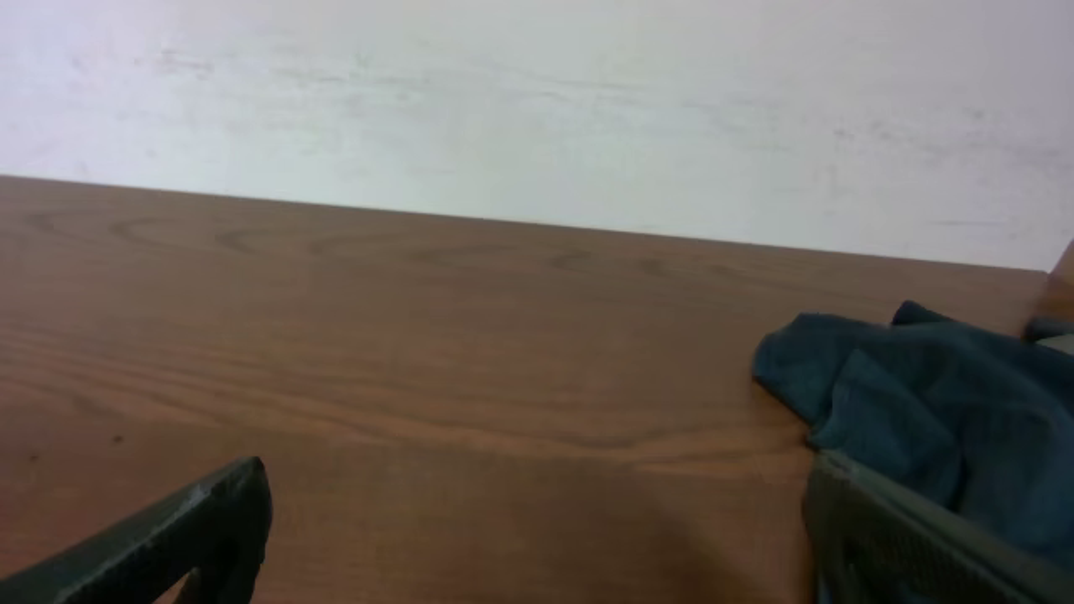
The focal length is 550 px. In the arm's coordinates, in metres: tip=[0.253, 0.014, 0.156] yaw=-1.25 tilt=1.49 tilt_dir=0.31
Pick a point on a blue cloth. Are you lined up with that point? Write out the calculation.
Blue cloth: pixel (937, 396)
Where the gripper would land if it went straight down: below the image
Gap right in the image ≈ 0.229 m
Gap up in the image ≈ 0.170 m
Image right, in the arm's axes = (cos(yaw), sin(yaw)) = (cos(-1.25), sin(-1.25)) = (0.315, -0.949)
Image up, in the arm's axes = (-sin(yaw), cos(yaw)) = (0.949, 0.315)
Move = gap right × image right + gap up × image up = 0.229 × (0.315, -0.949) + 0.170 × (0.949, 0.315) = (0.233, -0.164) m
New position = tip + move = (0.253, 0.014) + (0.233, -0.164) = (0.486, -0.150) m
Length of the move = √(0.233² + (-0.164)²) = 0.285 m
Lined up (within 0.02 m)? 0.285 ≥ 0.02, so no
